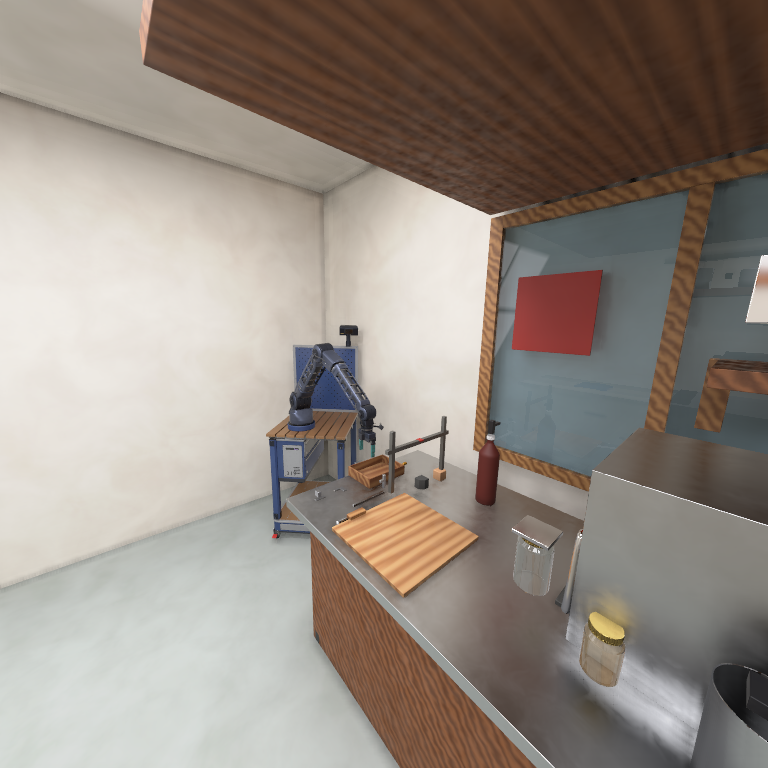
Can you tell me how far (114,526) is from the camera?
87.32 inches

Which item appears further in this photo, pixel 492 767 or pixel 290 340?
pixel 290 340

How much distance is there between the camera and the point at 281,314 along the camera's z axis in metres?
2.762

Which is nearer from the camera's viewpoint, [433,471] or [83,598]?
[433,471]

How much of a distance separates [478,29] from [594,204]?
0.967 m

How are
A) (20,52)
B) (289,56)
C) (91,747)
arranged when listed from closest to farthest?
1. (289,56)
2. (91,747)
3. (20,52)

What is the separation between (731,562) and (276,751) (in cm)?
163.8

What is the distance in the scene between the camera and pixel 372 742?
1.236 metres

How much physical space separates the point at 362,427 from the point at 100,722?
1.607m

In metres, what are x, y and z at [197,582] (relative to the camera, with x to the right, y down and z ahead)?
(-1.172, 1.247, 1.968)

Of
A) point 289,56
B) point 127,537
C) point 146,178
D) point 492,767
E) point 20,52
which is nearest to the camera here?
point 289,56

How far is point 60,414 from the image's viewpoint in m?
1.948

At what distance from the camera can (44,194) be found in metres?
1.764

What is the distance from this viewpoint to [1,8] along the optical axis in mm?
1170

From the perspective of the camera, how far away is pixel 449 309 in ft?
6.396

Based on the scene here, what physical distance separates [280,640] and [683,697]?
1656mm

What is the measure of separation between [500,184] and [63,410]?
272.2 cm

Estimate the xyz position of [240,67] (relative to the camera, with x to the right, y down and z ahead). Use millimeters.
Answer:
(-303, -668, 661)

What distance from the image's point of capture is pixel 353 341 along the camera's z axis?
2.753 m

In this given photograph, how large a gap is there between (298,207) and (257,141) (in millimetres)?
697

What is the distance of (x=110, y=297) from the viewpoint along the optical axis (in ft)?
6.604

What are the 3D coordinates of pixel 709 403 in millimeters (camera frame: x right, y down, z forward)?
(1046, 63, 1007)

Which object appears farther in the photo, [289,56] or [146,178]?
[146,178]
